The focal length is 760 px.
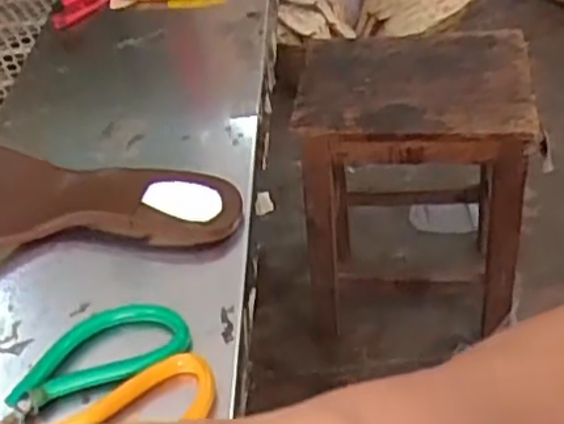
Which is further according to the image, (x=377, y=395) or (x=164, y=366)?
(x=164, y=366)

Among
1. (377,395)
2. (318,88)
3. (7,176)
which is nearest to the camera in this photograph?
(377,395)

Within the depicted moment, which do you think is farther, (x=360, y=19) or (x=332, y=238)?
(x=360, y=19)

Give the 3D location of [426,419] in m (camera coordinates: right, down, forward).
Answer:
(0.047, 0.068, 0.249)

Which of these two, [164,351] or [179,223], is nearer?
[164,351]

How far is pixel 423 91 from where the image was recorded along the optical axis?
1.062 metres

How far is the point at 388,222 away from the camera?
1.502 meters

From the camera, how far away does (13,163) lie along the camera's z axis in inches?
21.01

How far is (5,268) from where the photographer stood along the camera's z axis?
0.505 m

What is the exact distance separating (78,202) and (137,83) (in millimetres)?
184

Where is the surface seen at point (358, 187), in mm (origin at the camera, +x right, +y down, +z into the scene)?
(133, -43, 1326)

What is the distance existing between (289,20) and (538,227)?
72.1 centimetres

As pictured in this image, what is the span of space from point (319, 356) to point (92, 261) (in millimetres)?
853

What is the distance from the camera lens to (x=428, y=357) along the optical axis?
4.349ft

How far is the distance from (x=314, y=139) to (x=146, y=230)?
523 mm

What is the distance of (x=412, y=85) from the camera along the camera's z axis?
1073mm

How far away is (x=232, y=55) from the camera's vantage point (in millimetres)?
663

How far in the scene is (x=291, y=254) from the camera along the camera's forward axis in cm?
149.8

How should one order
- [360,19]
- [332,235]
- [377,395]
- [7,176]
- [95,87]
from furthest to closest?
[360,19] → [332,235] → [95,87] → [7,176] → [377,395]

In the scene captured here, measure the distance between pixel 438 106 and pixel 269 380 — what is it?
20.91 inches

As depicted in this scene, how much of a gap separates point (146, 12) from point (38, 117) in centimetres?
18.4

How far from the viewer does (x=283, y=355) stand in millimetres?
1292

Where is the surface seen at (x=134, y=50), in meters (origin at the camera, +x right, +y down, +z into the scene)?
(-0.140, -0.153, 0.711)
